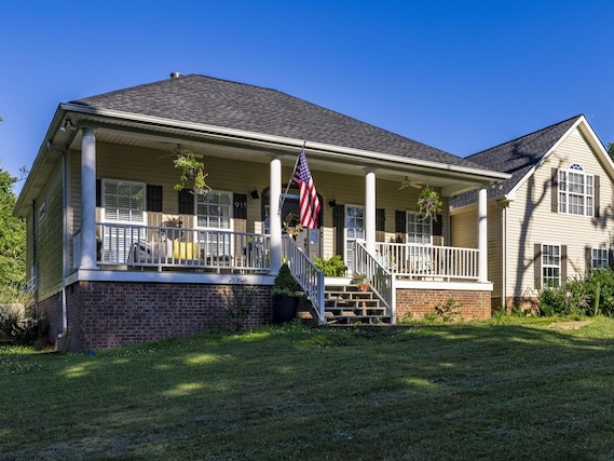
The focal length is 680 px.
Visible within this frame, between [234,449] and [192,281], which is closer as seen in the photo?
[234,449]

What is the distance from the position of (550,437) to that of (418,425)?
97cm

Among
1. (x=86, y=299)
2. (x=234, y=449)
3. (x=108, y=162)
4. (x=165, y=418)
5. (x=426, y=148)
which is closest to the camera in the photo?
(x=234, y=449)

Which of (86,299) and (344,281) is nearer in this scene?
(86,299)

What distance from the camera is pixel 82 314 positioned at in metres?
11.2

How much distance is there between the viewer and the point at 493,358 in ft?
26.5

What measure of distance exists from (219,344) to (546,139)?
13827mm

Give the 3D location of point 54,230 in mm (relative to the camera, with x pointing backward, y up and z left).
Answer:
(-15082, 0, 5600)

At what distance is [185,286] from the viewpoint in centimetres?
1212

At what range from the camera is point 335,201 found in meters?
16.3

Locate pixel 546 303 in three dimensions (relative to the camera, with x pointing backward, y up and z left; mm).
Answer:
(-18371, -1997, -6521)

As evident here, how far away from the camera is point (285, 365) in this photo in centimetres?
808

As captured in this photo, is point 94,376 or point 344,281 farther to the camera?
point 344,281

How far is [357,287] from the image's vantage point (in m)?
14.2

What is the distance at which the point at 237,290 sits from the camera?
12.6 metres

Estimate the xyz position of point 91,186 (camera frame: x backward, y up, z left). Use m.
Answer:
(-11.54, 0.75, 3.66)

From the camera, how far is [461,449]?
4369 mm

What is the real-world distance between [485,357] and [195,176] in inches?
278

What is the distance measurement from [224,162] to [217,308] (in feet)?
12.5

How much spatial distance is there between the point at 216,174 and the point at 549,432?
11021 mm

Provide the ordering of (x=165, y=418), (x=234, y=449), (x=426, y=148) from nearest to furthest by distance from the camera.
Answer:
(x=234, y=449) → (x=165, y=418) → (x=426, y=148)

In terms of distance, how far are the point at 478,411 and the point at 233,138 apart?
8.53 m

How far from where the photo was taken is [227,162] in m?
14.9
